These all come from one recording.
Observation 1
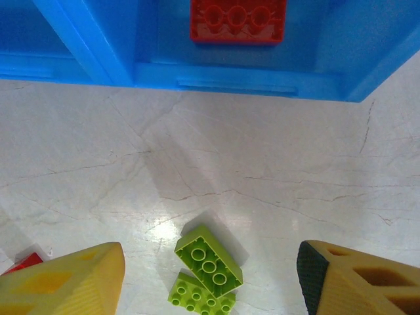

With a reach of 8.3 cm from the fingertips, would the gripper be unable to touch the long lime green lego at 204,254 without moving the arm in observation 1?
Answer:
yes
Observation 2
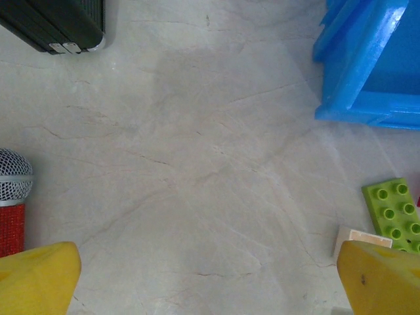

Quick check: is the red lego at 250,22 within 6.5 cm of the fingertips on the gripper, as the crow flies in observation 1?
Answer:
no
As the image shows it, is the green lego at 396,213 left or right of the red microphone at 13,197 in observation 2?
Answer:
right
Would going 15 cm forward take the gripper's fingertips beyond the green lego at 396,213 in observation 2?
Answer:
yes
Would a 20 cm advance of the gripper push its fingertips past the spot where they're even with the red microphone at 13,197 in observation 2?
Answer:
yes
